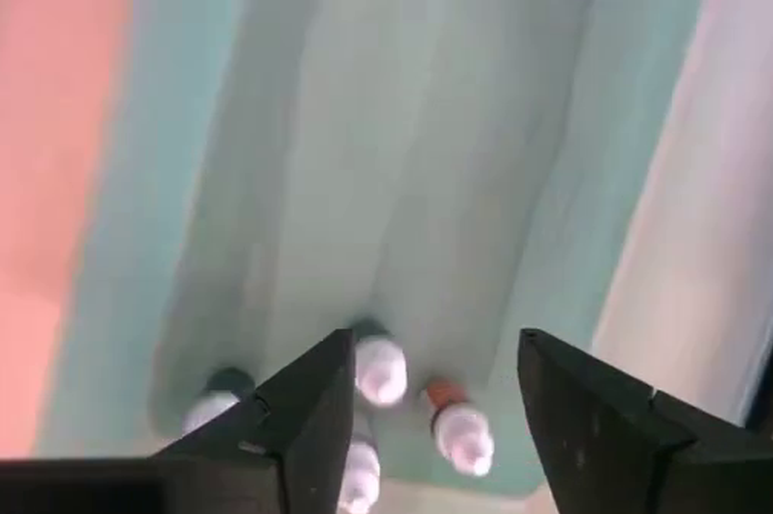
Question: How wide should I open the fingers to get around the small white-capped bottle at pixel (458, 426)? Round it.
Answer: about 2 centimeters

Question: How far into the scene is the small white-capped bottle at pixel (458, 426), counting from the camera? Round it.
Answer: about 17 centimeters

